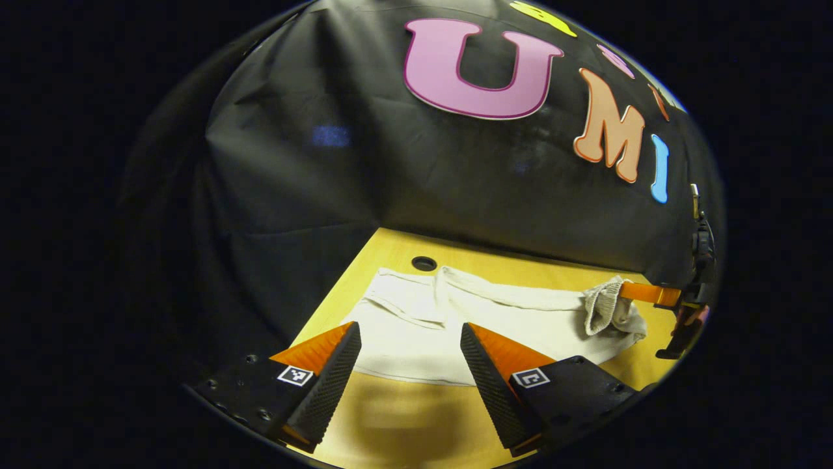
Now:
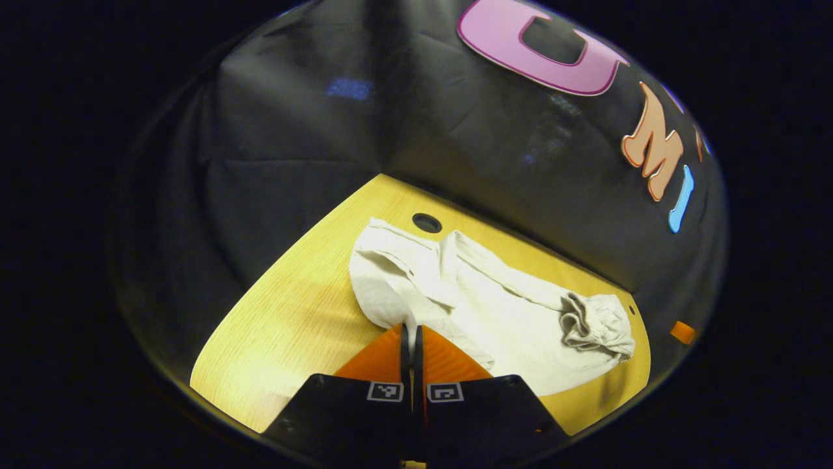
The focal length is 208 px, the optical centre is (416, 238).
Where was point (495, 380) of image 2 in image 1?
on the gripper
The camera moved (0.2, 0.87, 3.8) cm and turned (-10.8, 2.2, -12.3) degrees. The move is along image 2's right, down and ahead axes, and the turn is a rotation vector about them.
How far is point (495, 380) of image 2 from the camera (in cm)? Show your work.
Match in image 1: it moves with the camera, so can't triangulate
Estimated depth ~ 6.3 cm
